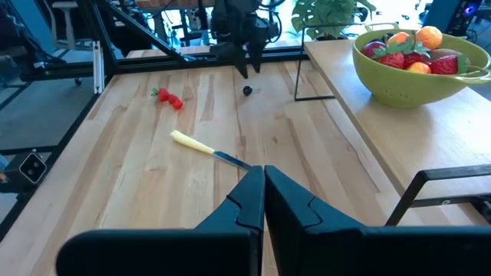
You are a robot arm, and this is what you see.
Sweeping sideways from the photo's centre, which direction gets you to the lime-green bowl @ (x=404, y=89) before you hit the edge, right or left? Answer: right
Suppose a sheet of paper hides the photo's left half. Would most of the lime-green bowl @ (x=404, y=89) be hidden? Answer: no
